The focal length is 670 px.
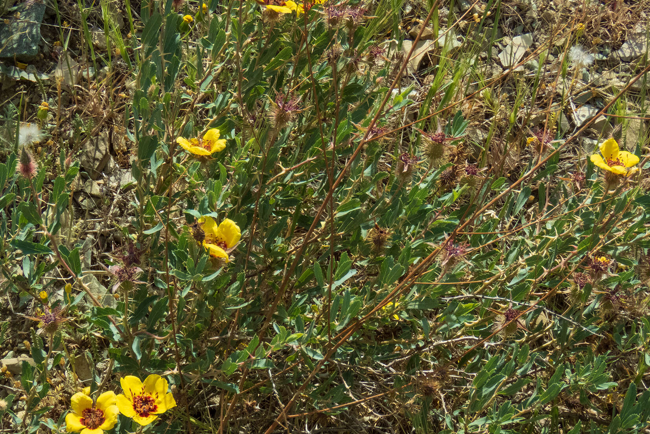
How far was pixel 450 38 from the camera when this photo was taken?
3795 mm

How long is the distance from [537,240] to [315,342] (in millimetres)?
1165

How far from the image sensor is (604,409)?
3.21 m

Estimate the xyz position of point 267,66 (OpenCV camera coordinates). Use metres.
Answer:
(-0.23, -0.60, 2.64)

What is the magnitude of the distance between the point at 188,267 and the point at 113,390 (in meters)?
0.87

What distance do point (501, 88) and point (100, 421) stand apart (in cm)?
305

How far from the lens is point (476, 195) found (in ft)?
8.98

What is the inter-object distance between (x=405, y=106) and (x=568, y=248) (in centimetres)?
93

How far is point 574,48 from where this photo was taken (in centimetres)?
430

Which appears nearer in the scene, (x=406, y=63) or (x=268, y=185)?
(x=406, y=63)

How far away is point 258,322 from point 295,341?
30 centimetres

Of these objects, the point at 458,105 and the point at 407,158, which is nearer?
the point at 407,158

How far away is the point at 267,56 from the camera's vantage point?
102 inches

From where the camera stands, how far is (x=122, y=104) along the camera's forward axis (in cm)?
356

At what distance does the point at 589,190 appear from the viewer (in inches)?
118

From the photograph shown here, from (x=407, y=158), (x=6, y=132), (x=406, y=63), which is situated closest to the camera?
(x=406, y=63)

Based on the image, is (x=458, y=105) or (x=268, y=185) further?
(x=458, y=105)

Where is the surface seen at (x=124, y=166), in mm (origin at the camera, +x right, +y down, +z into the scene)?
(-1050, -265, 3471)

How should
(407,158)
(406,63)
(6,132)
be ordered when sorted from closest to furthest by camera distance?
(406,63) < (407,158) < (6,132)

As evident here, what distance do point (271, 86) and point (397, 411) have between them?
1509 millimetres

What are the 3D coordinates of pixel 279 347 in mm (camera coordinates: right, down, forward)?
(-157, 452, 2319)

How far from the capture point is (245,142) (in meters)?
2.57

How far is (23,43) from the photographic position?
3.45 metres
